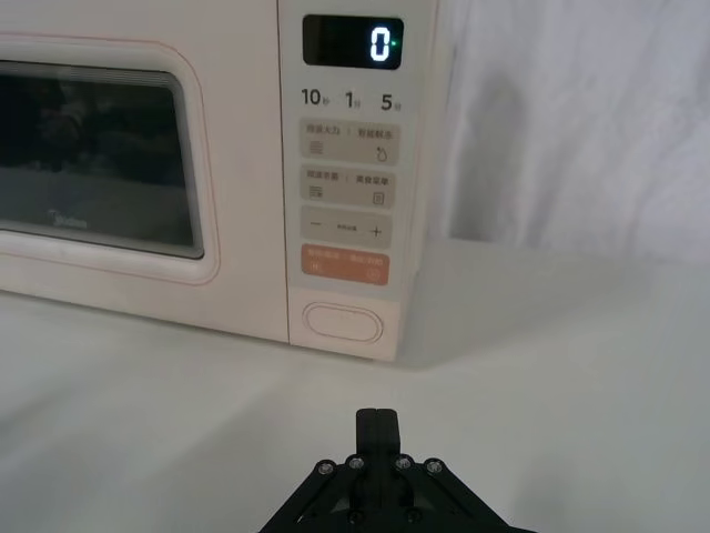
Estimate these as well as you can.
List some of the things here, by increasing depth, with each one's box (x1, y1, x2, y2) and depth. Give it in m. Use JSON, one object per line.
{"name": "white microwave oven", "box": [0, 0, 453, 360], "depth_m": 0.267}
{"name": "white curtain", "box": [434, 0, 710, 262], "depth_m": 0.528}

